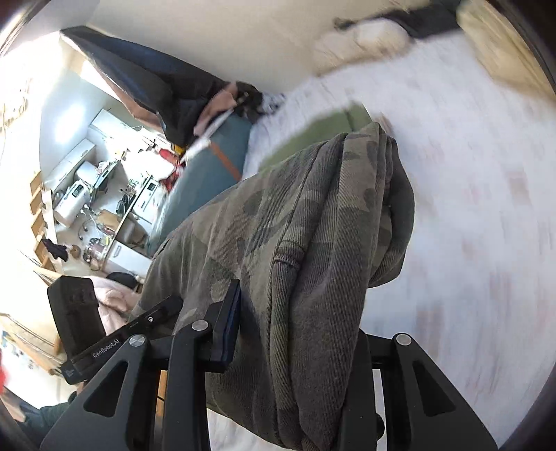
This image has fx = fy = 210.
The spot at [142, 205] sits 243.6 cm from the camera.
Of the spot at [444, 265] and the spot at [370, 210], the camera is farther from the spot at [444, 265].
In this photo, of the spot at [352, 286] and the spot at [210, 68], the more distant one is the spot at [210, 68].
